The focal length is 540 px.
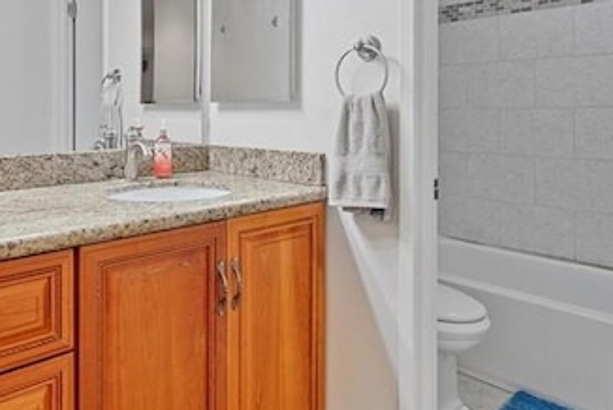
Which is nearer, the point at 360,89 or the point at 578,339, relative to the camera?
the point at 360,89

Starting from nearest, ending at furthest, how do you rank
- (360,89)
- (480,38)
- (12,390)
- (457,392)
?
(12,390), (360,89), (457,392), (480,38)

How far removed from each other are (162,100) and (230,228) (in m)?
0.81

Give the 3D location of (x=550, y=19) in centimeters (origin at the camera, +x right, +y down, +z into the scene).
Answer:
(108, -87, 268)

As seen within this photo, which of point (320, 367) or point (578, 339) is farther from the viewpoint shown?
point (578, 339)

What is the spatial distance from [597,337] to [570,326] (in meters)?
0.09

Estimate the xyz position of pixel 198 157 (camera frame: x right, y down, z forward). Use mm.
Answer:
(-424, -186, 2029)

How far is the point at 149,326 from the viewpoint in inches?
47.6

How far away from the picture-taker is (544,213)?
2788mm

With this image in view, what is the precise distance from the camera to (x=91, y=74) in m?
1.72

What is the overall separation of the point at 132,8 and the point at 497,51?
1.86m

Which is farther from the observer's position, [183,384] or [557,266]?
[557,266]

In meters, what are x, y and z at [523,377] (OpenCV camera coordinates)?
(0.82, 0.67, 2.52)

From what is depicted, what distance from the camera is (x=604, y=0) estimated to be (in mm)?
2535

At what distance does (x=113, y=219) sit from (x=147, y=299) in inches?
8.0

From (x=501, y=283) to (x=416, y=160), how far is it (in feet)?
4.92

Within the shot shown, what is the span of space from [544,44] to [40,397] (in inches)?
102

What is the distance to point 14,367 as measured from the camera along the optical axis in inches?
37.6

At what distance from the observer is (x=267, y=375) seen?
156 centimetres

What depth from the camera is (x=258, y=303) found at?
150 cm

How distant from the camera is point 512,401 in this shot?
241 centimetres

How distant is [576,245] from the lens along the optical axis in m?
2.70

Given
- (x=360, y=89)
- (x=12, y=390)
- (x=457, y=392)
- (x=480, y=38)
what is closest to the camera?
(x=12, y=390)
